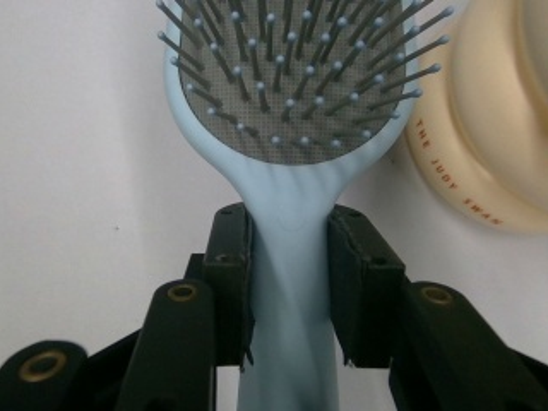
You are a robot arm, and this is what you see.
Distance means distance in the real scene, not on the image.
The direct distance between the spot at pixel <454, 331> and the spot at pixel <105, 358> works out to 2 inches.
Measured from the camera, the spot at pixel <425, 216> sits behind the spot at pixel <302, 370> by 4 inches.
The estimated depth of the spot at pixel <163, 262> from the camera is 6 inches.
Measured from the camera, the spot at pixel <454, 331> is 2 inches away.
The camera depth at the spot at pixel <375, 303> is 3 inches.
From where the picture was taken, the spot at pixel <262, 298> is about 3 inches away.
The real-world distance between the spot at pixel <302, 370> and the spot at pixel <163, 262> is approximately 4 inches.
